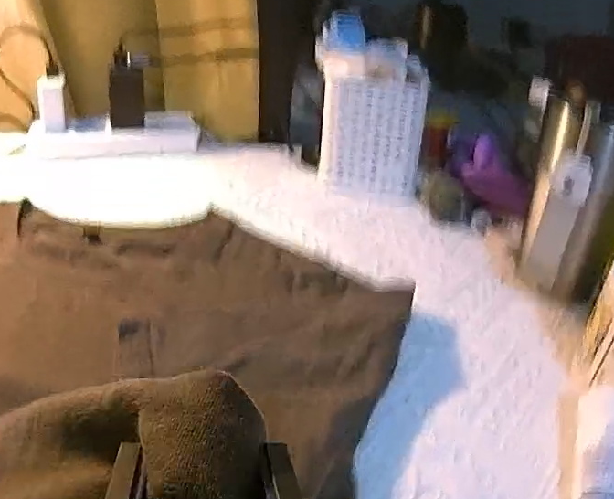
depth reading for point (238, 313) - 35.7 centimeters
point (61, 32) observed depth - 55.2 centimeters
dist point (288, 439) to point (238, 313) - 11.1 centimeters
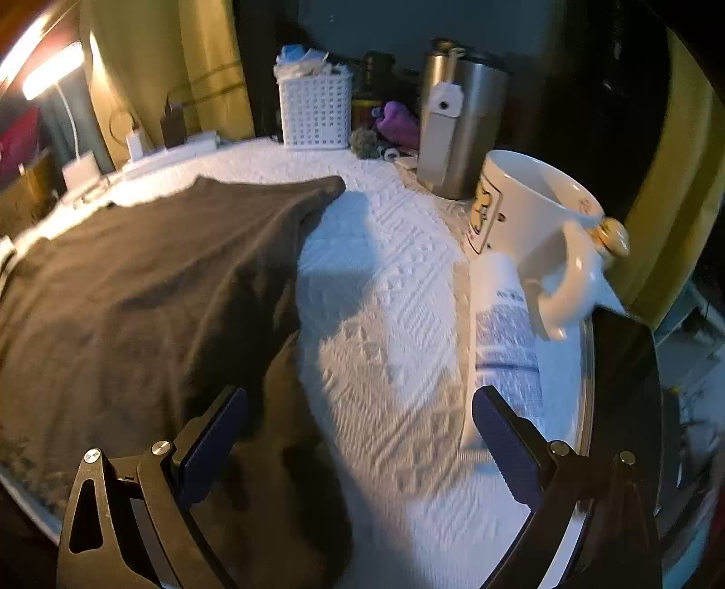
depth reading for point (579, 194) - 15.8 centimeters
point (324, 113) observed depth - 30.9 centimeters
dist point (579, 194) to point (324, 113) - 32.3 centimeters
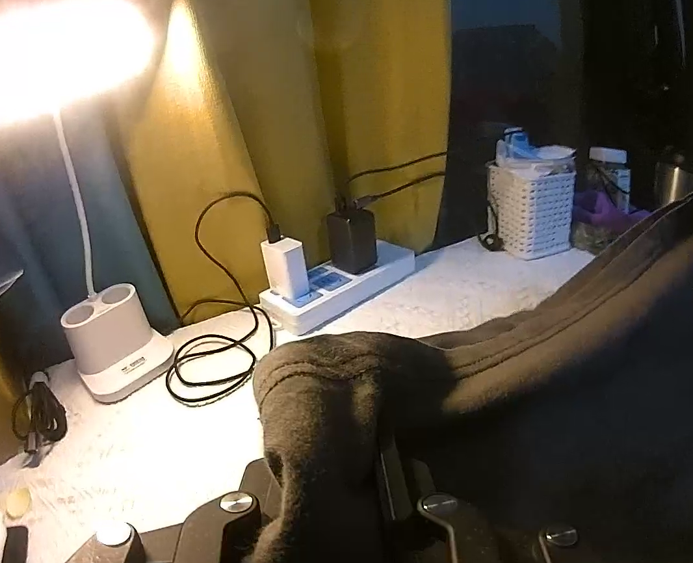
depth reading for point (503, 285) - 44.5 centimeters
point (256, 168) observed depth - 39.1 centimeters
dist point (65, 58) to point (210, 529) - 33.4 centimeters
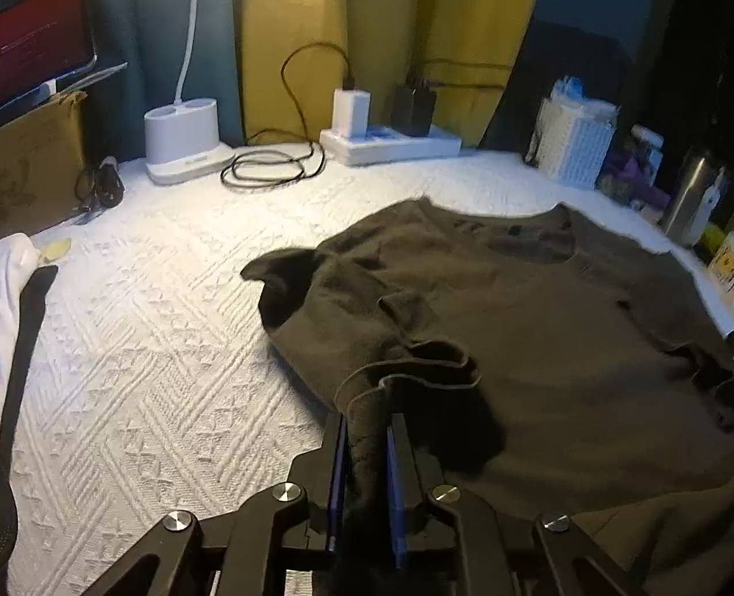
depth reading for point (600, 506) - 13.3 centimeters
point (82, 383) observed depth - 15.3 centimeters
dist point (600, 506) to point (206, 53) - 52.7 centimeters
